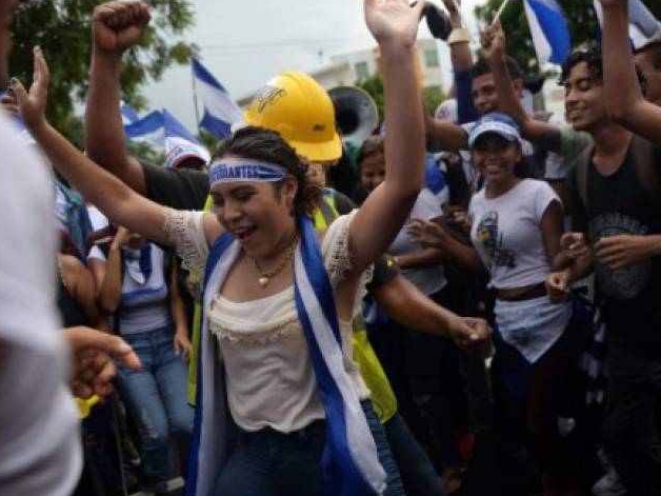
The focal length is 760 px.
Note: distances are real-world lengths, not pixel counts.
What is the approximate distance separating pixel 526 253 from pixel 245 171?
1930 mm

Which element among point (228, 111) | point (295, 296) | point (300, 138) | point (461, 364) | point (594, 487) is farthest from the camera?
point (228, 111)

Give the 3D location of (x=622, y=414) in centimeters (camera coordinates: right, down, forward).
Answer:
(128, 73, 328)

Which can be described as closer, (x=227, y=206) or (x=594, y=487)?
(x=227, y=206)

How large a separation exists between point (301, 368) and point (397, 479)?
48cm

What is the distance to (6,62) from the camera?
81 centimetres

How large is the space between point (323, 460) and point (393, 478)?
0.97ft

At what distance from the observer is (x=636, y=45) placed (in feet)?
15.0

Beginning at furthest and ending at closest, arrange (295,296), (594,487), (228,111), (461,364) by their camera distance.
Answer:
(228,111)
(461,364)
(594,487)
(295,296)

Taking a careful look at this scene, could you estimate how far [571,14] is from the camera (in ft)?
59.1

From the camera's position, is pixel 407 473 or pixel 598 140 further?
pixel 598 140

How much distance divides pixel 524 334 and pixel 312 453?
1744 mm

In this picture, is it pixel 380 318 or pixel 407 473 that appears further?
pixel 380 318

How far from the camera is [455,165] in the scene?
5001 mm

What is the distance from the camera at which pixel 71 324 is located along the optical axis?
144 inches

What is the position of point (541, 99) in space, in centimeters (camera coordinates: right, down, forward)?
(201, -141, 714)

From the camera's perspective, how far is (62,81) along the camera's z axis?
38.5 feet

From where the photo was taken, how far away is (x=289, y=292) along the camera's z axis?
231 cm

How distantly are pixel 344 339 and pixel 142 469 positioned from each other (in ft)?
7.70

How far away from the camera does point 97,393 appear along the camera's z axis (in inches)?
53.3

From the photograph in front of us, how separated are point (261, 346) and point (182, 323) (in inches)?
88.8

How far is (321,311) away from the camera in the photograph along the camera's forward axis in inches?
88.1

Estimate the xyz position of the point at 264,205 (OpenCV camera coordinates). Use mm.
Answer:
(-203, -130, 2346)
